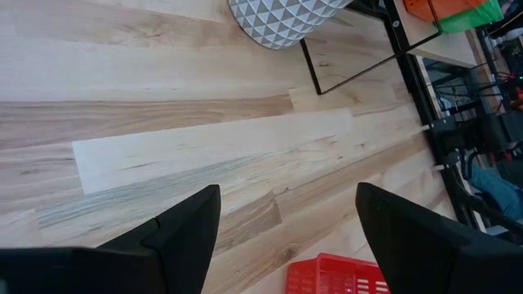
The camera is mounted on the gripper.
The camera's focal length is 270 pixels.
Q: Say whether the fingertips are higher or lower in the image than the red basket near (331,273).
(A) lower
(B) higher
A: (B) higher
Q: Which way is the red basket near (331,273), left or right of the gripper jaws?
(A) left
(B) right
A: (B) right
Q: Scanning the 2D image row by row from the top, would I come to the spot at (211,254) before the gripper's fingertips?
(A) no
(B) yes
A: (A) no
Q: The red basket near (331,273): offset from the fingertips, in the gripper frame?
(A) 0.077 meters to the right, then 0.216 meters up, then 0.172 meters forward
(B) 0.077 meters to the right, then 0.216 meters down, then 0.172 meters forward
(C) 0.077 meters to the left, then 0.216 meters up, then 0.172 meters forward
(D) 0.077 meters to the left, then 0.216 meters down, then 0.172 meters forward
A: (B) 0.077 meters to the right, then 0.216 meters down, then 0.172 meters forward
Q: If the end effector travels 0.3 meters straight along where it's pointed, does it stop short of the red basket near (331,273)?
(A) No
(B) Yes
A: (A) No
